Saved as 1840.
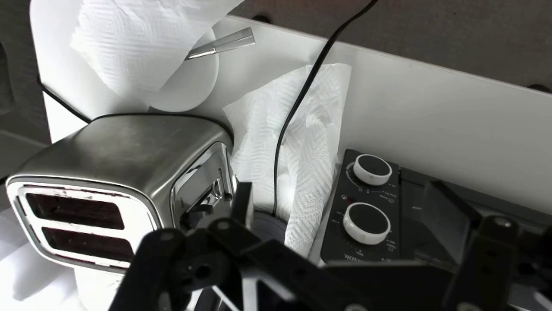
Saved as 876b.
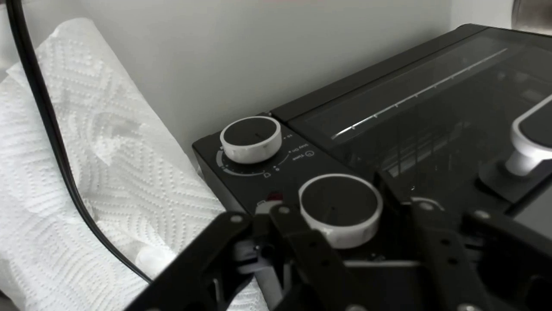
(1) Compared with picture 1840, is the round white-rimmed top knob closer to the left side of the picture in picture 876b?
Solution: yes
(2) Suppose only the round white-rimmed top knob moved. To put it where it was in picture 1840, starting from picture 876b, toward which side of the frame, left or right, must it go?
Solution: right
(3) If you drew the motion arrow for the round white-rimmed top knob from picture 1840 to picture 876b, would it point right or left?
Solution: left
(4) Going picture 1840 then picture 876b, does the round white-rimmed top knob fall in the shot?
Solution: no
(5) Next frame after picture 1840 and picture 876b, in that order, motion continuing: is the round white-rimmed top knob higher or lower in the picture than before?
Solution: higher
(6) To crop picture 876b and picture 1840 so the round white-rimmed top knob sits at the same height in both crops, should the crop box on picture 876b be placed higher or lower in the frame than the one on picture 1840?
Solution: higher
